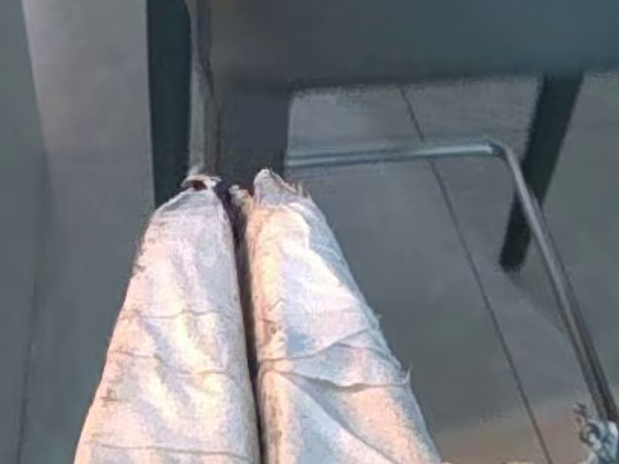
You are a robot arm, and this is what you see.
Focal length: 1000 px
1. Pick the farther one: the spot at pixel (314, 0) or the spot at pixel (531, 188).
the spot at pixel (531, 188)
2. In the actual world, the spot at pixel (509, 418) is how far from the spot at pixel (3, 205)? Roughly is fine.
around 542mm
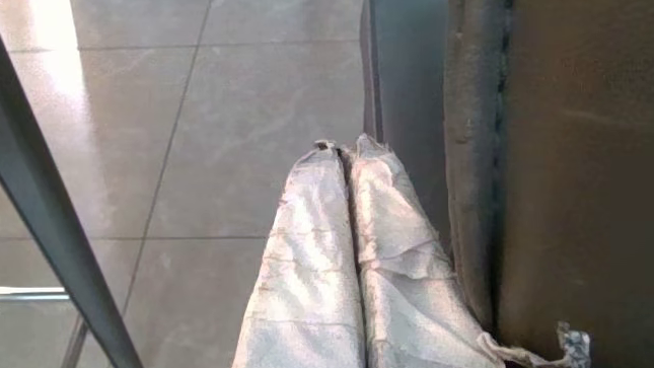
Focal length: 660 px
3. Pick the farther one: the spot at pixel (190, 136) or the spot at pixel (50, 14).
the spot at pixel (50, 14)
4. In the actual world, the spot at pixel (219, 193) is how far from the spot at pixel (198, 265)? Roughly is fine.
around 142mm
